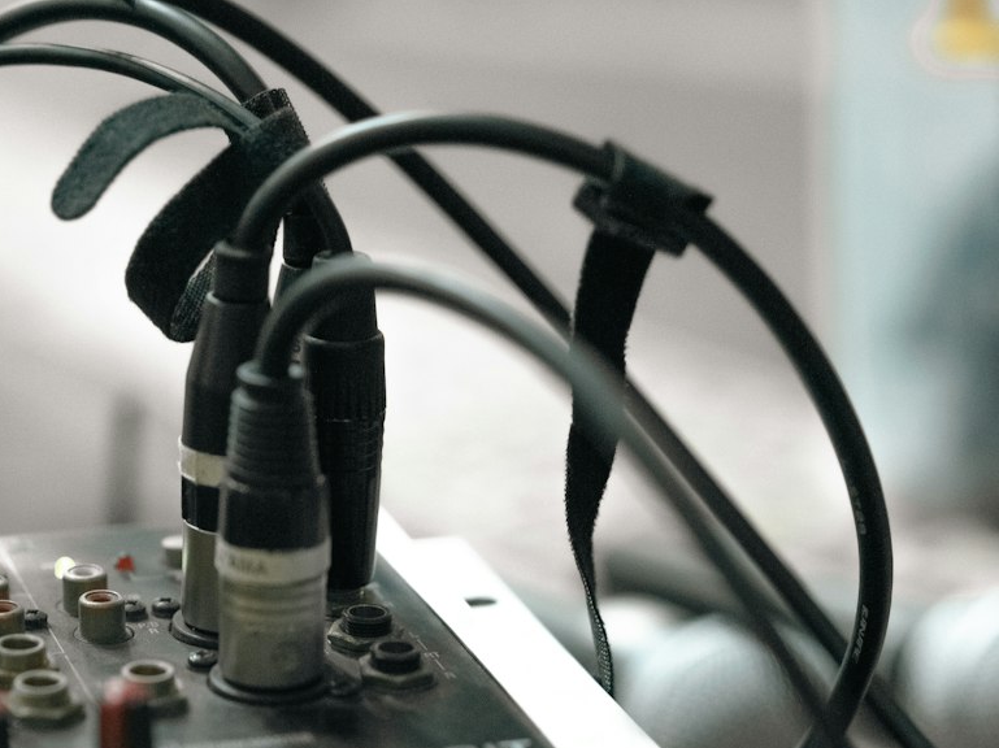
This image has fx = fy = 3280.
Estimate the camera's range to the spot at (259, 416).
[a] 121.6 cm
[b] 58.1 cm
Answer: b
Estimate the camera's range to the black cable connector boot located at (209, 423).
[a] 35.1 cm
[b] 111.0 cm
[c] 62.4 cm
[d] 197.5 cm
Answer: c
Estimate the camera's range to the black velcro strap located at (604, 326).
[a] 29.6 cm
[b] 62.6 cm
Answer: b
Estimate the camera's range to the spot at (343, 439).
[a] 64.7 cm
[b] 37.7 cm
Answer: a
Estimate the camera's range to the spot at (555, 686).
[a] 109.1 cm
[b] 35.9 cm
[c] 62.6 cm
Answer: c
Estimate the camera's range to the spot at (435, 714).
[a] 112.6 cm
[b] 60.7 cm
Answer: b
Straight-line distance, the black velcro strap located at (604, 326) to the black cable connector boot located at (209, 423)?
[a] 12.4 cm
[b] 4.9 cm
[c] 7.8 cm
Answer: c
